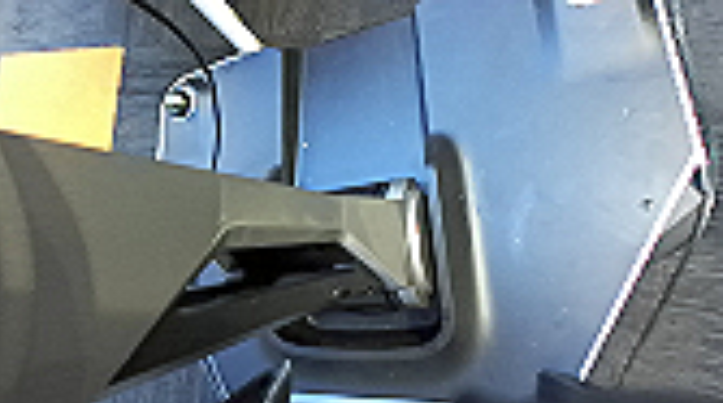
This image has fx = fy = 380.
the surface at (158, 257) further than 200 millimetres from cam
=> No.
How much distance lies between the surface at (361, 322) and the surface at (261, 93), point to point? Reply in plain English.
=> Estimated: 337 millimetres.
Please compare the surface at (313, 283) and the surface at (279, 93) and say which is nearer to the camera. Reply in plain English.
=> Going with the surface at (313, 283).
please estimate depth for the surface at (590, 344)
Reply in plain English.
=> The surface at (590, 344) sits about 337 millimetres away.
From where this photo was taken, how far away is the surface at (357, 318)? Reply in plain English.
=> Depth: 453 millimetres.
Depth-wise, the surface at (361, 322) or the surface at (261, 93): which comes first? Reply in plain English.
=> The surface at (361, 322), I think.
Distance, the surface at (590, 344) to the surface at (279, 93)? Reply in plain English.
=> About 455 millimetres, straight-line.
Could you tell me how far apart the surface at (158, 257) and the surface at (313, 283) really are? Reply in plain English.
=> Around 119 millimetres, point to point.
